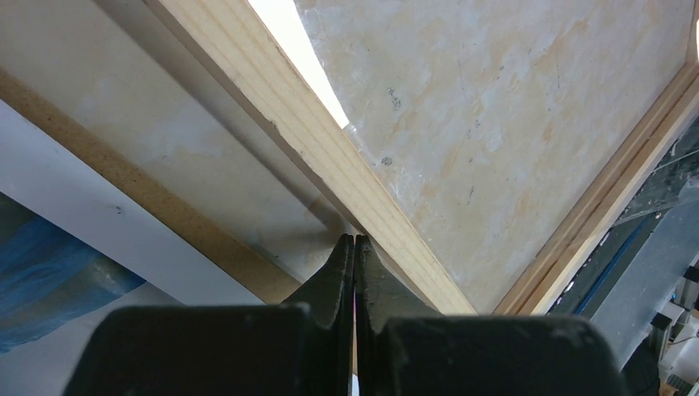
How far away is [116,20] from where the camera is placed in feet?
0.27

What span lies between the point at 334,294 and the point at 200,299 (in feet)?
0.19

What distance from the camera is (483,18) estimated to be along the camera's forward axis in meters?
0.15

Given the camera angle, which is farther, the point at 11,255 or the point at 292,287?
the point at 292,287

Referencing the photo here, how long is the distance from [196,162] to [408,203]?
0.321 feet

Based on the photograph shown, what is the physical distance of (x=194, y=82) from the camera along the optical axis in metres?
0.10

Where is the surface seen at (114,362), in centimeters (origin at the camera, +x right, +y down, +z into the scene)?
(-2.1, 1.4, 3.1)

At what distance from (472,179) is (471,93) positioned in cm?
4.7

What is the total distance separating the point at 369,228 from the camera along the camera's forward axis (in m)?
0.14

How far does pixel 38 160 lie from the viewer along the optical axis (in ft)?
0.27

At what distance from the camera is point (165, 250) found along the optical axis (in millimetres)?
107

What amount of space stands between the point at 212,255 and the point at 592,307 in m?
0.46

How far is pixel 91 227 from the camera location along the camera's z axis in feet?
0.30

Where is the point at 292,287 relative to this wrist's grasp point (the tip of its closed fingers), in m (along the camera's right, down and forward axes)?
(-0.026, 0.017, -0.004)

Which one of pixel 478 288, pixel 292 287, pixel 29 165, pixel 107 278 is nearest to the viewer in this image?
pixel 29 165

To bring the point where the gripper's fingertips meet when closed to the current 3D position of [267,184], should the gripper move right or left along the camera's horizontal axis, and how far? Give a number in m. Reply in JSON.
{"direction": "left", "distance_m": 0.030}

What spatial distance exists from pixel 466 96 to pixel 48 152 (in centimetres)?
15.4

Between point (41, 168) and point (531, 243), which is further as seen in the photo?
point (531, 243)

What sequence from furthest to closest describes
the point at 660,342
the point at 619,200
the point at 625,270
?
1. the point at 660,342
2. the point at 625,270
3. the point at 619,200

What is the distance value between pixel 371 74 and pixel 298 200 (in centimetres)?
5.4

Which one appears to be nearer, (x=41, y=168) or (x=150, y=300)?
(x=41, y=168)

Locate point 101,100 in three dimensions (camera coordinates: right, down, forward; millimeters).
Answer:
(-63, -24, 87)

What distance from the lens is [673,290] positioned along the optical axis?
737mm

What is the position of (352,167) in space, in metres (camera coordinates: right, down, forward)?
(-0.001, -0.010, 0.123)

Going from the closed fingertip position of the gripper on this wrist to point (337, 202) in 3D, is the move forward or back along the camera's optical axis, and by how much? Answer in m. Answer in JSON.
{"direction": "back", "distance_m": 0.023}

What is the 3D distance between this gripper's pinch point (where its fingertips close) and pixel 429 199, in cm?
5.0

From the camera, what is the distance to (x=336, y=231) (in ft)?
0.49
